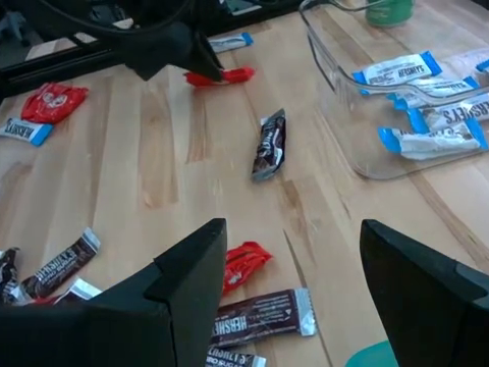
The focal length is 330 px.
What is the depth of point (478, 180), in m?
0.27
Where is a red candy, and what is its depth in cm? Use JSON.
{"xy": [55, 100], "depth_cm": 45.8}
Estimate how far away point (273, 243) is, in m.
0.27
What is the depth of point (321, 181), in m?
0.30
